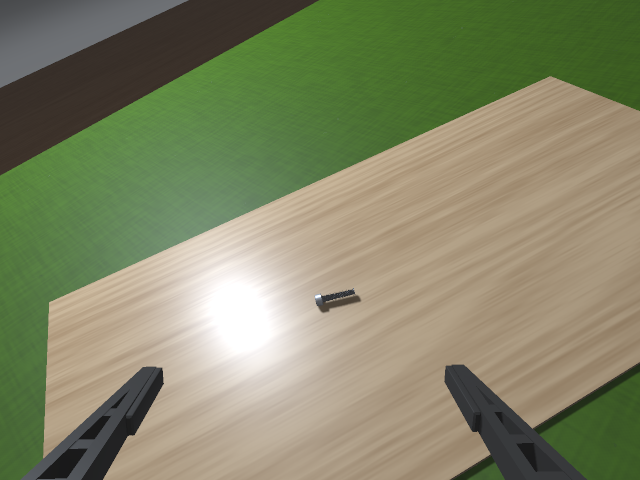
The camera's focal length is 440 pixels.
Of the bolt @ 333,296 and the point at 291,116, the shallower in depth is the bolt @ 333,296.
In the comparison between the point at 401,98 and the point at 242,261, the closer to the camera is the point at 242,261.
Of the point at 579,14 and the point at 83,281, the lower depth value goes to the point at 83,281.
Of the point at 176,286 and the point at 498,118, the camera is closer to the point at 176,286.
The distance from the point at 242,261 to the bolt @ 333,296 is three inches.
